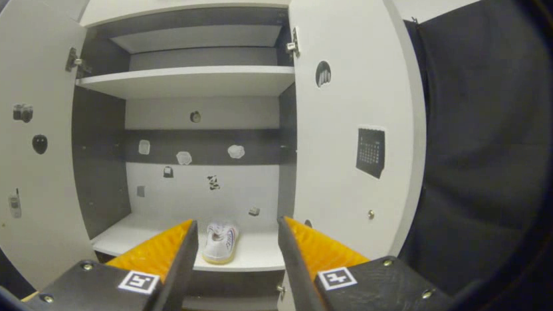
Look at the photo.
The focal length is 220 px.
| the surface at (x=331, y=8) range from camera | 7.2in |
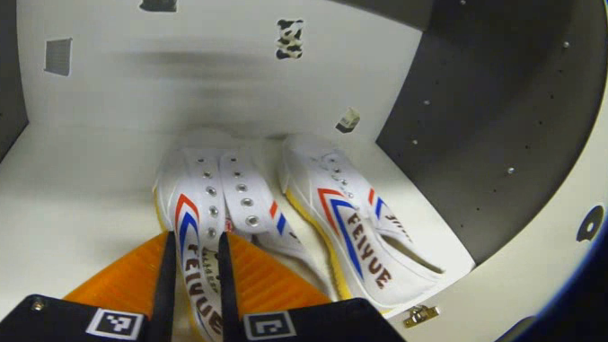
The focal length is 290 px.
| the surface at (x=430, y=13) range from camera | 12.2in |
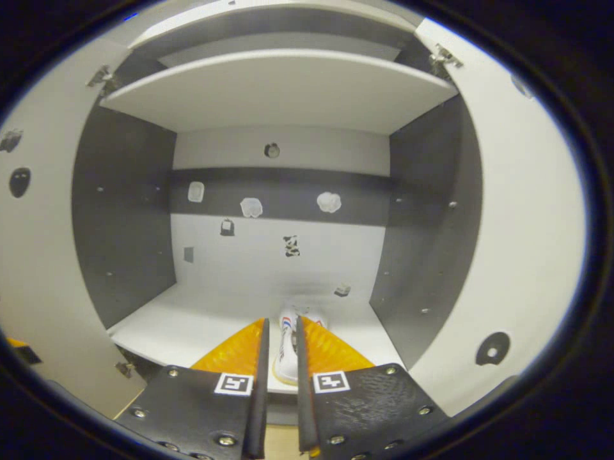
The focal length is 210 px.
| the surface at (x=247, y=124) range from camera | 15.0in |
